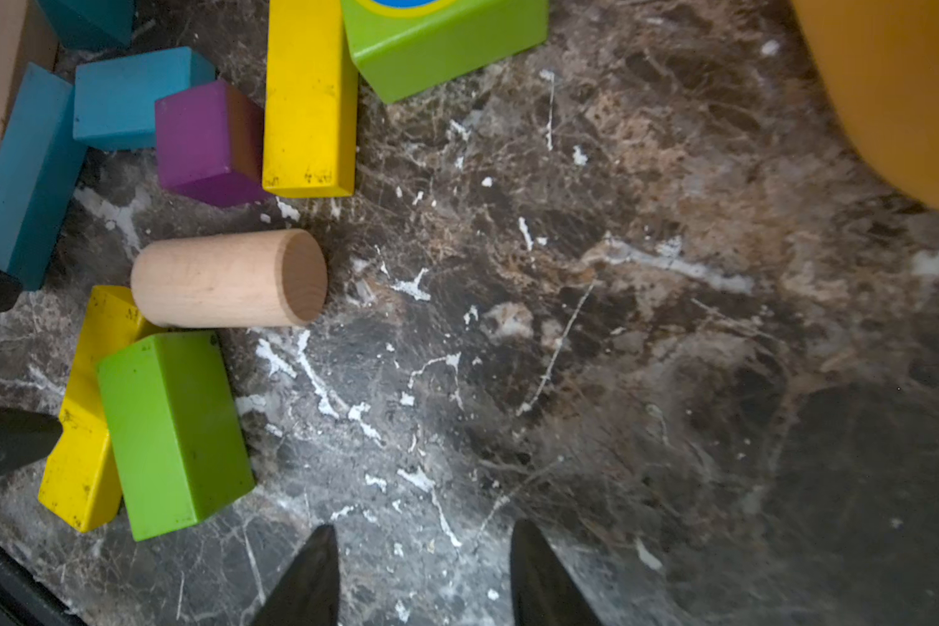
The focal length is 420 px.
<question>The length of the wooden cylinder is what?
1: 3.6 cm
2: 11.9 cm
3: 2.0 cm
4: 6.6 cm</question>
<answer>4</answer>
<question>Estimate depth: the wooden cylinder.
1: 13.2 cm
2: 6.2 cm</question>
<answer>1</answer>
